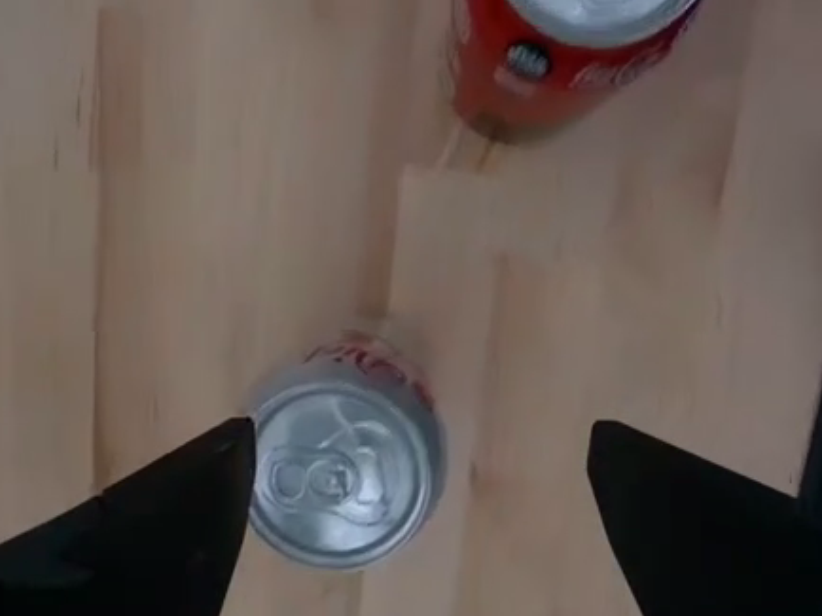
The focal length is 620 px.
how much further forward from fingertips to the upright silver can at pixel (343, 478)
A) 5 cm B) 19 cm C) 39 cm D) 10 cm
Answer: A) 5 cm
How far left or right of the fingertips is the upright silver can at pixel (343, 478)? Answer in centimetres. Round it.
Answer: left: 2 cm
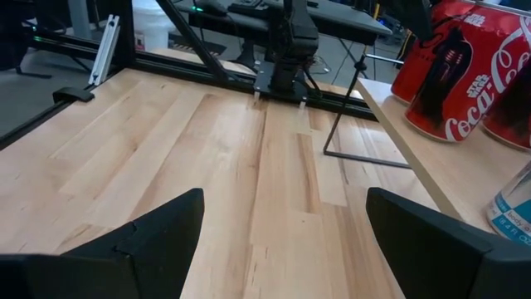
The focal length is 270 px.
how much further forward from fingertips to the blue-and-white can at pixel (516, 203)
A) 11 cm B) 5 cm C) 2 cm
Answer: B) 5 cm
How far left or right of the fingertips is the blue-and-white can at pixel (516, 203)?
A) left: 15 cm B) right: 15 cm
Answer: B) right: 15 cm
